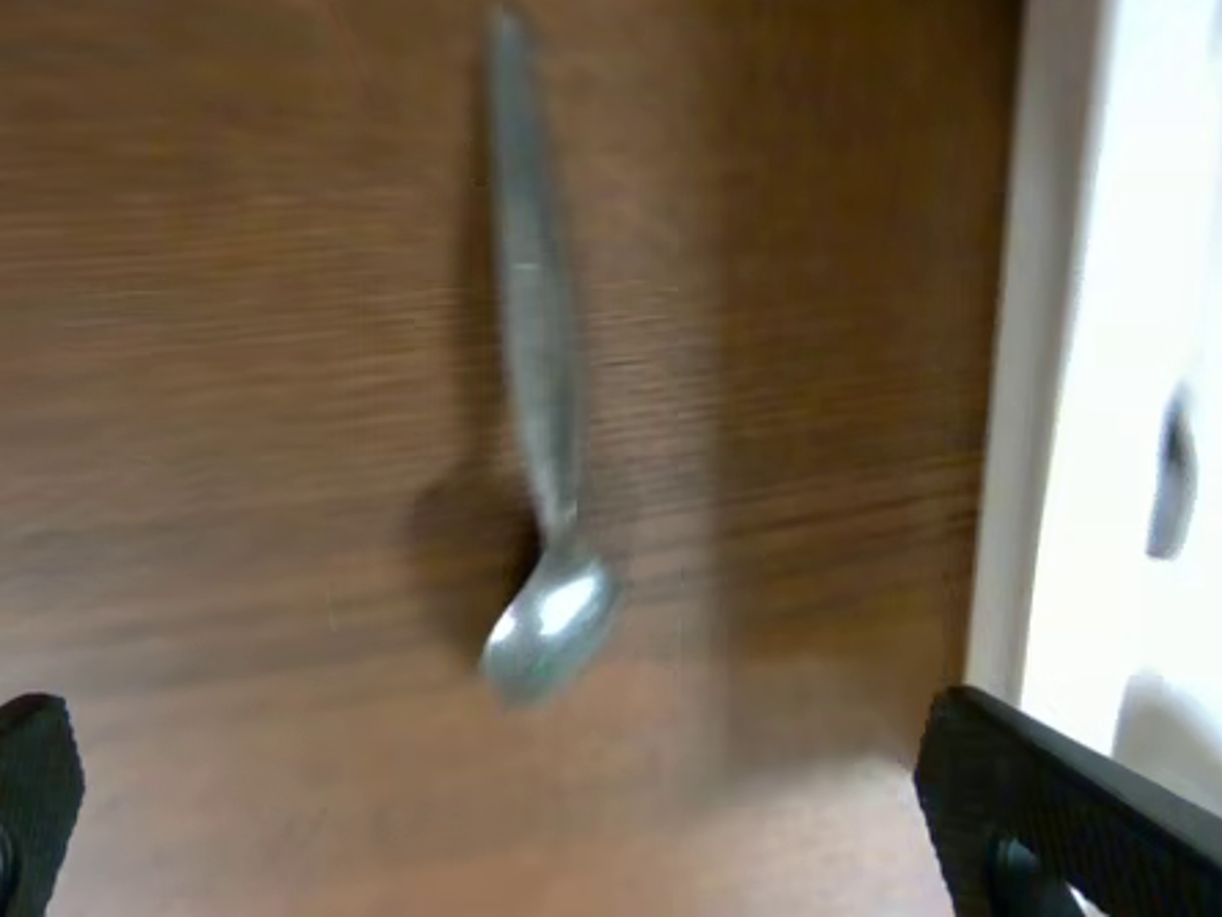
Operator: Does the metal utensil handle near (536,286) span more than 3 centimeters in width? Answer in JSON.
Robot: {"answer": false}
Operator: Picture-wise, is the metal utensil handle near (536,286) up or down from the spoon near (547,632)? Answer in JSON.
Robot: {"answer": "up"}
